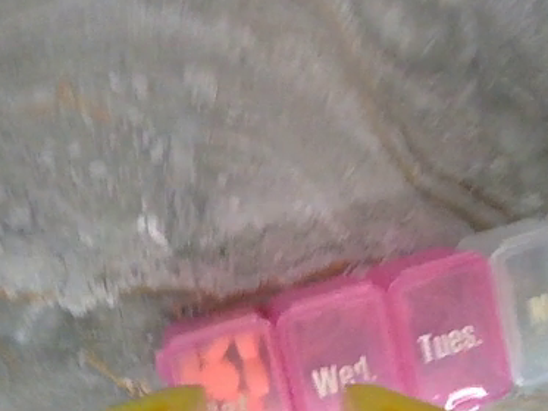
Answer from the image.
How far into the scene is the surface at (x=166, y=184), counting from the camera?
(A) 37 millimetres (B) 150 millimetres (C) 75 millimetres
-> B
Checking: how far is the surface at (x=109, y=297) from my camera right now?
(A) 264 millimetres (B) 467 millimetres (C) 149 millimetres (D) 827 millimetres
-> C
Please estimate how far the surface at (x=109, y=297) lies from the surface at (x=212, y=366).
(A) 35 millimetres (B) 7 millimetres (C) 21 millimetres (D) 12 millimetres
-> A
how far away is the surface at (x=102, y=345) from the camera in this shot
(A) 150 millimetres (B) 268 millimetres
-> A
The surface at (x=212, y=366) — depth?
(A) 134 millimetres (B) 73 millimetres
-> A
Less than 300 millimetres from the camera: is that where the surface at (x=177, y=185) is?
(A) Yes (B) No
-> A
